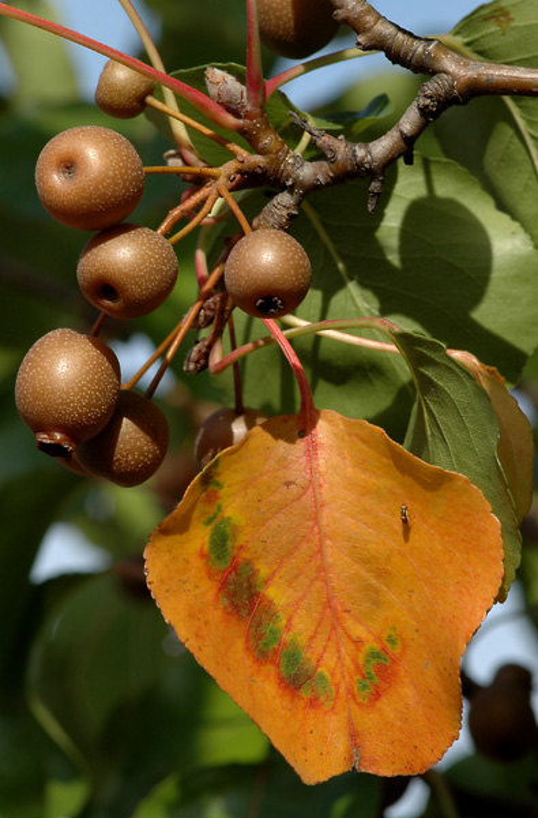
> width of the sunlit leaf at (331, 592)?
Roughly 1.7 inches
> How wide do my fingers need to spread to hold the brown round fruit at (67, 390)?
Roughly 0.5 inches
